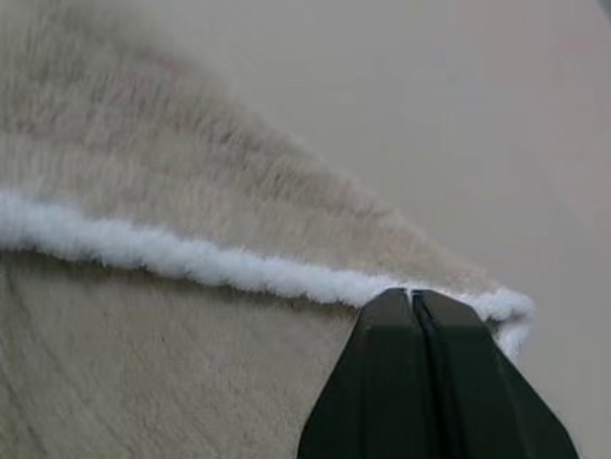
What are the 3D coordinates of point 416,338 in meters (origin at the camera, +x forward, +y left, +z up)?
(0.072, -0.015, -0.014)

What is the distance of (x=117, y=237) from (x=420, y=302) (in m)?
0.050

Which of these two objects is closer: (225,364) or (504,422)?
(504,422)

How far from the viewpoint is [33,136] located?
0.308ft

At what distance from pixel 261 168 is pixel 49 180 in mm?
42

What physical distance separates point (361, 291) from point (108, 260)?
0.048 meters

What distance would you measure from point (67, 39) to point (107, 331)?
0.056 meters

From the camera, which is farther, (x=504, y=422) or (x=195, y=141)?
(x=195, y=141)

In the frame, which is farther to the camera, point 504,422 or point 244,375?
point 244,375

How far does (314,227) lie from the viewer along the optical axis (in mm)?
116

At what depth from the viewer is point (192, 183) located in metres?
0.107

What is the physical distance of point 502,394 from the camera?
0.063 meters

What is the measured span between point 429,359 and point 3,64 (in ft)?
0.287

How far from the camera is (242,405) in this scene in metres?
0.100

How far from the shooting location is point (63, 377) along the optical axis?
0.088 m

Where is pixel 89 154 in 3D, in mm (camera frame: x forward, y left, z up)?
(97, 36, 12)

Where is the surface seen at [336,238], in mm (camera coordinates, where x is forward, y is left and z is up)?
(118, -7, -2)

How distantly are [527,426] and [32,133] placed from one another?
85 millimetres

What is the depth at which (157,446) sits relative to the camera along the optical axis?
0.296 ft

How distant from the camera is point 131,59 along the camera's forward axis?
0.117 m

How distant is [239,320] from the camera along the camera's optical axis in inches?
4.16
